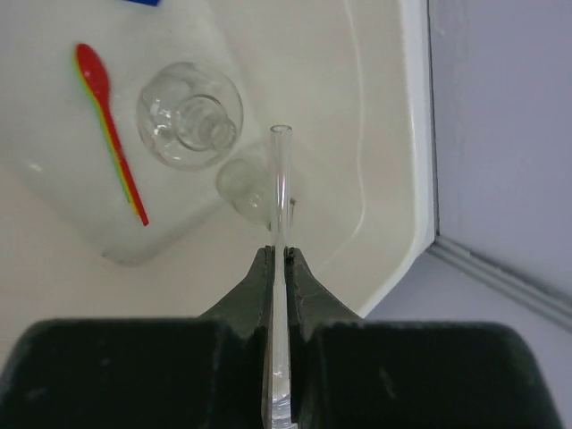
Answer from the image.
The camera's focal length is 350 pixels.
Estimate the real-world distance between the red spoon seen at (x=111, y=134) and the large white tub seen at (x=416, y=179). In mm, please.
223
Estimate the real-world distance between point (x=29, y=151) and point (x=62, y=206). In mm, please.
46
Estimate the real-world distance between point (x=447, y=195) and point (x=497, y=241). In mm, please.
122
